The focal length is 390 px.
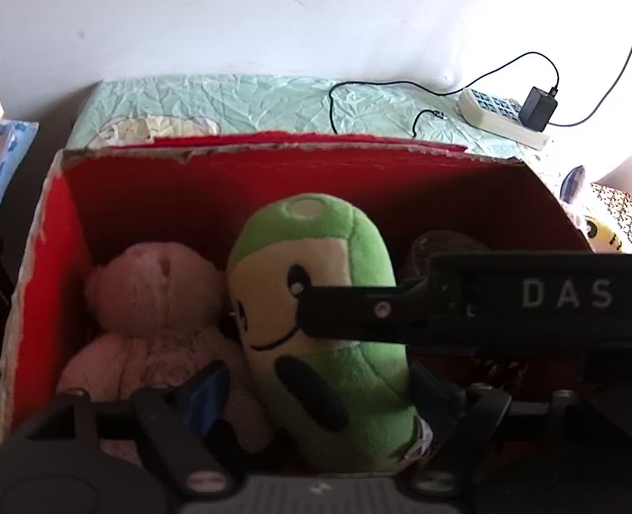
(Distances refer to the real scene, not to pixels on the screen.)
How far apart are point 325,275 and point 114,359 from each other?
9.2cm

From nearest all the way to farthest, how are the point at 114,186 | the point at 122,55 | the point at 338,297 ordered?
the point at 338,297 → the point at 114,186 → the point at 122,55

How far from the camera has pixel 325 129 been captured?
0.452m

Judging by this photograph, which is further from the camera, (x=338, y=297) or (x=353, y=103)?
(x=353, y=103)

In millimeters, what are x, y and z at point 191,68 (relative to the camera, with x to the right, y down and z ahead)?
(-178, -269, 490)

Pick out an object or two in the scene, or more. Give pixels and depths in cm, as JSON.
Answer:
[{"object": "pink plush", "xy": [149, 312], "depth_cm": 15.0}, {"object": "green plush toy", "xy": [368, 392], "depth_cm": 13.4}, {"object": "red box", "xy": [49, 259], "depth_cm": 13.4}]

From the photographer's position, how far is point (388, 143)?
0.213 m

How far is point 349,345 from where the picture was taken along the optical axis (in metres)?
0.137

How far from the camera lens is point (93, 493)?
0.049 meters

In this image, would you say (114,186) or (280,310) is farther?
(114,186)

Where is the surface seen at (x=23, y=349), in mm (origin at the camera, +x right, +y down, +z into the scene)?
(-97, 29, 99)

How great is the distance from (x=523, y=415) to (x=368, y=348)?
0.065 meters

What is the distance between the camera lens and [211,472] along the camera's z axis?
61mm

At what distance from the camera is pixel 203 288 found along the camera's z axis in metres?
0.162

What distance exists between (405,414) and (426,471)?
0.081 metres

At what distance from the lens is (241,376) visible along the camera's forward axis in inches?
6.00

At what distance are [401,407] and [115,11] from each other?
0.542 m

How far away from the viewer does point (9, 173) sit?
34.0 centimetres
